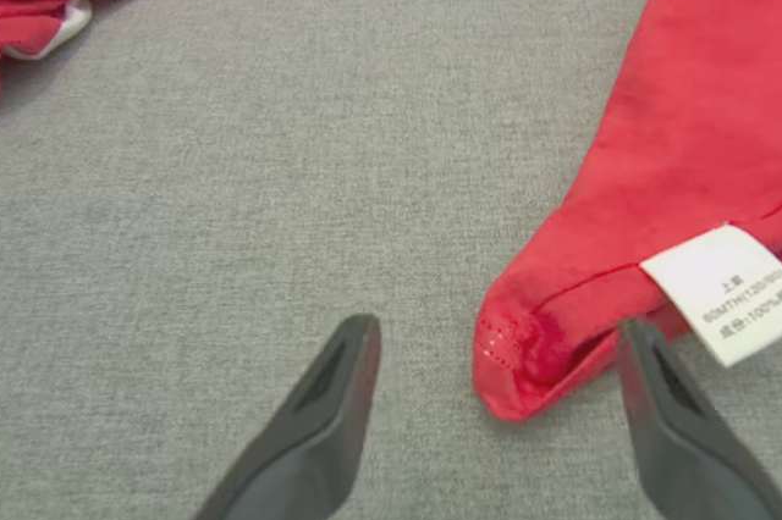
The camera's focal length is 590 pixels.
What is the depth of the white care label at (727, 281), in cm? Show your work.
True span ≈ 3.2 cm
Opposite edges: (694, 238), (775, 342)
Span in pixels = √((775 − 694)² + (342 − 238)²) = 132 px
Distance from the camera = focal length × true span / span in pixels = 590 × 3.2 / 132 = 14.3 cm
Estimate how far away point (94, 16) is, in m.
0.268
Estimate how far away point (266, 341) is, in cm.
15.7
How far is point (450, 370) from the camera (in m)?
0.152
